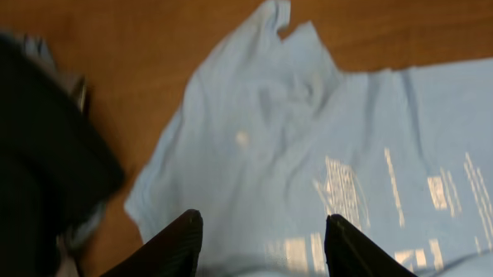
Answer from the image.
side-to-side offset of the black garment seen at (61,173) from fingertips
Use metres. 0.163 m to the left.
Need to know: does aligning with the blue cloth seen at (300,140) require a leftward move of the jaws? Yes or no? No.
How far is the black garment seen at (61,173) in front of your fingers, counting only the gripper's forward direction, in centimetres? Approx. 10.4 cm.
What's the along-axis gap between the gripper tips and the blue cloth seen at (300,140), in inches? Approx. 9.1 in.
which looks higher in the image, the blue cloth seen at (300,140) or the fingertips The blue cloth seen at (300,140).
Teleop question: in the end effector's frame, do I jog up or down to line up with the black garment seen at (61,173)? Down.
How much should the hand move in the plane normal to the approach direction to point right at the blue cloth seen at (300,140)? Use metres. 0.044 m to the right and 0.092 m down.
